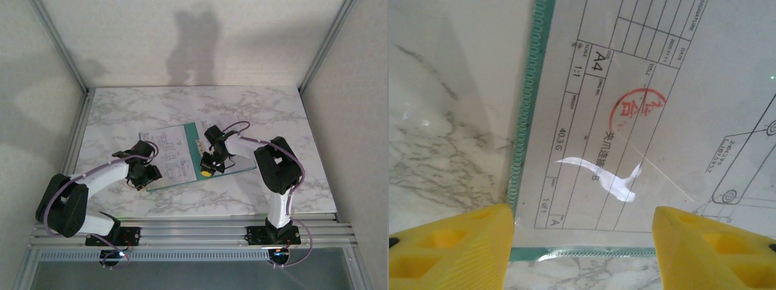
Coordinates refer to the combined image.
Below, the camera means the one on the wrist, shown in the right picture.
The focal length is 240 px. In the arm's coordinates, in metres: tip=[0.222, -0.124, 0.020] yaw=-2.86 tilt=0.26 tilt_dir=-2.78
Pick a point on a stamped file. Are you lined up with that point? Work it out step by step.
Stamped file: pixel (643, 121)
Spot straight below the gripper: (577, 198)
Offset right in the picture ~ 0.028 m
Offset up in the picture ~ 0.035 m
Picture right, in the arm's axes = (cos(yaw), sin(yaw)) = (cos(-2.86), sin(-2.86)) = (-0.961, -0.278)
Picture up, in the arm's axes = (-sin(yaw), cos(yaw)) = (0.278, -0.961)
Move = offset right * picture right + offset up * picture up = 0.028 * (-0.961, -0.278) + 0.035 * (0.278, -0.961) = (-0.017, -0.041) m
Target = tip + move = (0.222, -0.124) + (-0.017, -0.041) = (0.205, -0.165) m
Length of the move = sqrt((-0.017)**2 + (-0.041)**2) = 0.044 m
Lined up (within 0.02 m)? 0.044 >= 0.02, so no
